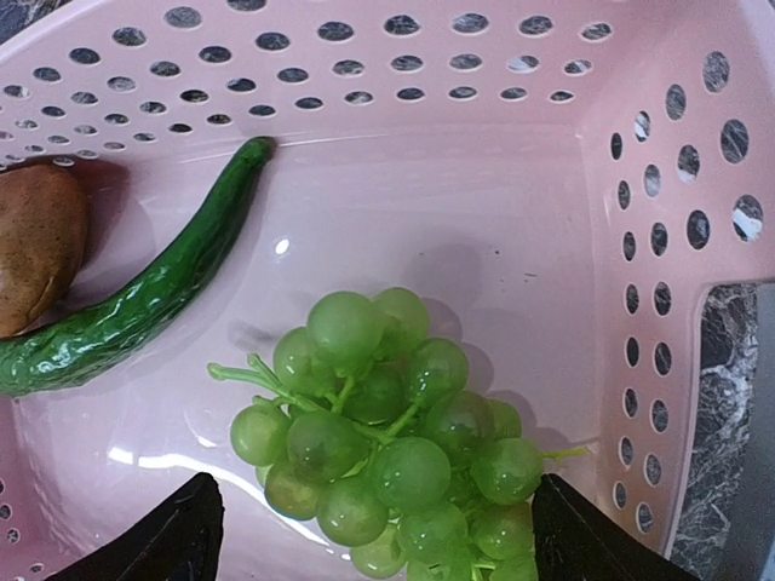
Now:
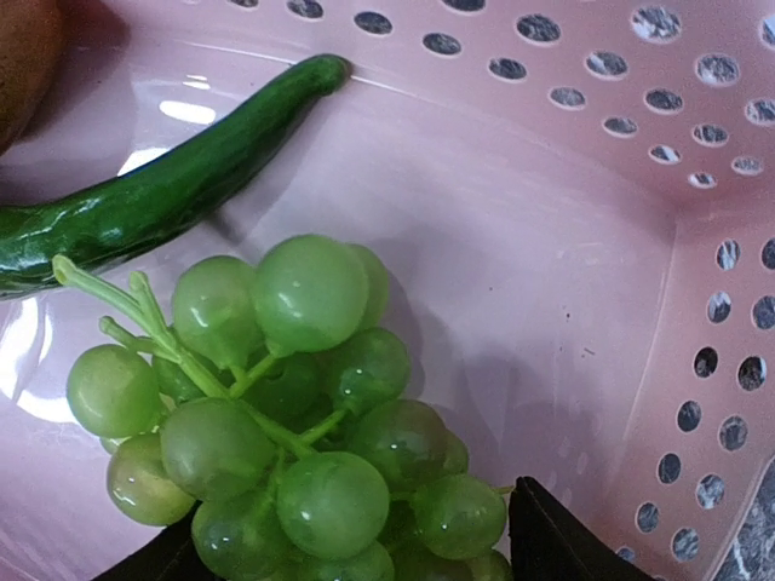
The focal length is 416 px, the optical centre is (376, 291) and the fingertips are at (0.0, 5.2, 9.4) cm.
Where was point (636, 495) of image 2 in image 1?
[618, 385]
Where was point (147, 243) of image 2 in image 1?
[178, 302]
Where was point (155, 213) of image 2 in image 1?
[176, 281]
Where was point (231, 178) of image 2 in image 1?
[216, 243]
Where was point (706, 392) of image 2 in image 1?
[636, 272]
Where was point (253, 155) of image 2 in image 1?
[225, 223]
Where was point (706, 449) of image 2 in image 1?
[650, 322]
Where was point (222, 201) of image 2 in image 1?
[219, 260]
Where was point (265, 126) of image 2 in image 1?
[226, 202]
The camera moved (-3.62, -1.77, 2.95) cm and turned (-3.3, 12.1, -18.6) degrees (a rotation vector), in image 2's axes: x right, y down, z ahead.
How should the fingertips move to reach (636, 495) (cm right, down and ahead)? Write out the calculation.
Match in image 1: (618, 385)
Lens distortion: too large to triangulate
Estimated depth ≈ 9.1 cm
Right of the camera ≈ 7.3 cm
Down from the camera ≈ 5.7 cm
Offset = (right, down, depth) - fingertips = (7.3, 5.7, 9.1) - (0.0, 5.2, 9.4) = (7.3, 0.5, -0.3) cm
Is that point where the fingertips would close? no
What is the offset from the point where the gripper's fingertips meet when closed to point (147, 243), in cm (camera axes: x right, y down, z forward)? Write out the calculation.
Match in image 1: (178, 302)
Lens distortion: large, but it has little effect on this depth
Corrected for the turn = (178, 302) rotated by (3.3, -12.1, 18.6) degrees = (69, 190)
Disparity in x = 69 - 147 = -78 px
Pixels from centre = 69 - 376 = -307 px
Depth = (focal length · move right - pixels from centre · move ahead) / disparity = (416 · (-3.62) - (-307) · 2.95) / (-78) = (-1505.92 - (-905.65)) / (-78) = -600.27 / (-78) = 7.7 cm
Right of the camera ≈ -4.8 cm
Down from the camera ≈ -1.0 cm
Offset = (right, down, depth) - fingertips = (-4.8, -1.0, 7.7) - (0.0, 5.2, 9.4) = (-4.8, -6.2, -1.7) cm
Is that point where the fingertips would close? no
